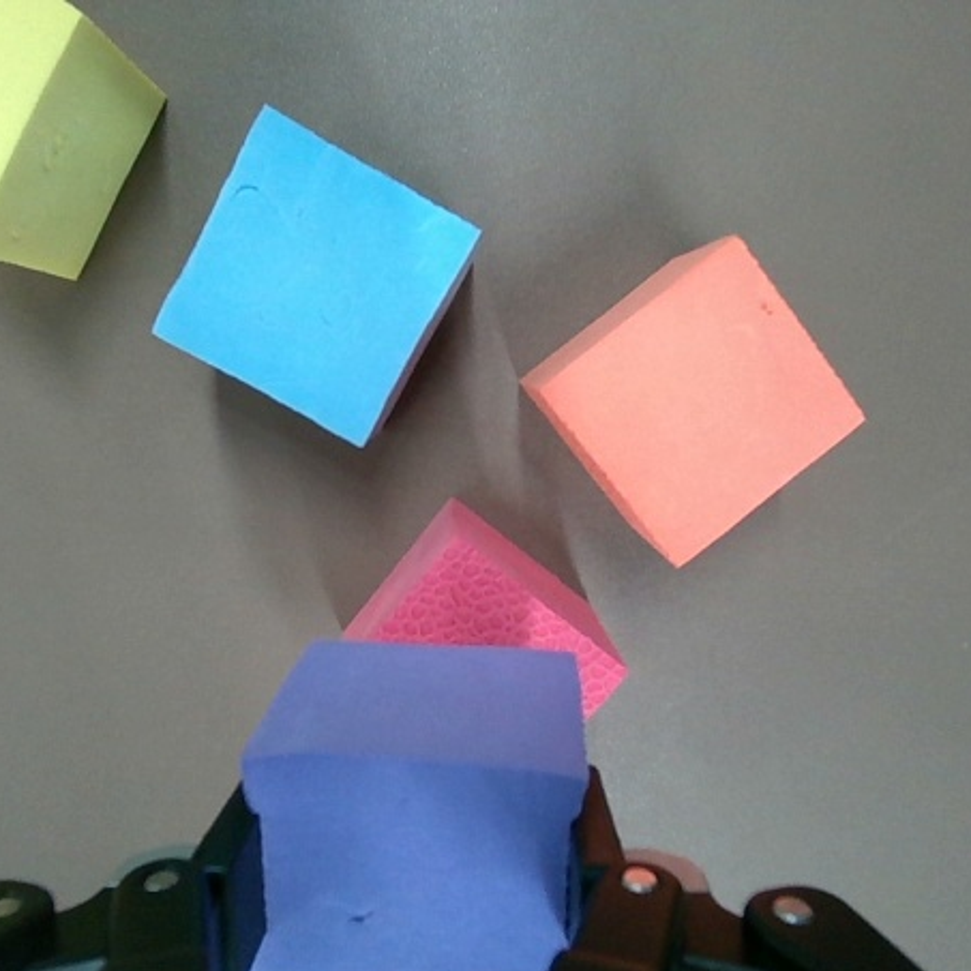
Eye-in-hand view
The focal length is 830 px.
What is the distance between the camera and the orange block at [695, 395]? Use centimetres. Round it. roughly 21 cm
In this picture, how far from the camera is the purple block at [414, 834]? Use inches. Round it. roughly 5 in
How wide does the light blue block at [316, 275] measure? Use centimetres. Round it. roughly 6 cm
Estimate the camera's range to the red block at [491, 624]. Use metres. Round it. roughly 0.22 m
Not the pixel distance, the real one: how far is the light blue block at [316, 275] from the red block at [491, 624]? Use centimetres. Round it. roughly 10 cm
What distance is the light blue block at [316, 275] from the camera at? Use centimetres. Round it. roughly 20 cm
